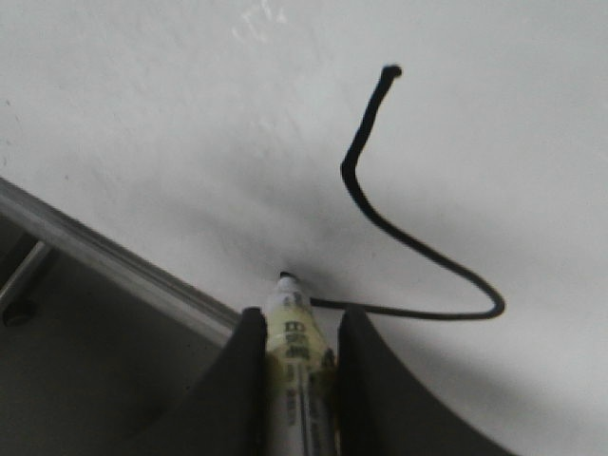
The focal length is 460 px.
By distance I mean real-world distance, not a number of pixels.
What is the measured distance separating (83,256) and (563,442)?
21.7 centimetres

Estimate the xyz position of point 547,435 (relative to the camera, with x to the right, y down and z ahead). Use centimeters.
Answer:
(8.7, 7.8, 16.9)

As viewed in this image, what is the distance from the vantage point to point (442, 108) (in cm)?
13.9

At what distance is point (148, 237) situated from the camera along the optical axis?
0.681ft

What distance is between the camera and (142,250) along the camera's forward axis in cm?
21.2

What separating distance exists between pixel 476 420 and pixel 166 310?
13.8 cm

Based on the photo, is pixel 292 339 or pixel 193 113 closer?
pixel 292 339

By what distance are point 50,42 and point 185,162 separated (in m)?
0.074

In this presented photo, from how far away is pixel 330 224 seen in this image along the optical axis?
0.558ft

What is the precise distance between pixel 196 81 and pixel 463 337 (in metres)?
0.133

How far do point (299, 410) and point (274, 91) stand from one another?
108 mm

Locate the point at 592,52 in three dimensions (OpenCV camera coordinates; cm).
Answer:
(7.2, -4.2, 11.9)

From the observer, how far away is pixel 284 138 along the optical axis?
0.163 meters

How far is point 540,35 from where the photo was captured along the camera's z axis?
0.401 ft

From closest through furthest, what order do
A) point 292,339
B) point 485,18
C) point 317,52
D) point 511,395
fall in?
point 292,339, point 485,18, point 317,52, point 511,395

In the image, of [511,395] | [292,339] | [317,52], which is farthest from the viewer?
[511,395]

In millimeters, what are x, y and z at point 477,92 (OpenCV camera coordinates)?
(48, -36, 133)

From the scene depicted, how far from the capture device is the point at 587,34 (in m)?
0.118

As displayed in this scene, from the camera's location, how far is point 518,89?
12.9 cm

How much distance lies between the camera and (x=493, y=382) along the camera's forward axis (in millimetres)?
170

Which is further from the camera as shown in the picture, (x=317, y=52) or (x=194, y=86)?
(x=194, y=86)

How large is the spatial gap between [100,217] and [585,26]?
198mm

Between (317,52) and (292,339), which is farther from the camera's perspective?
(317,52)
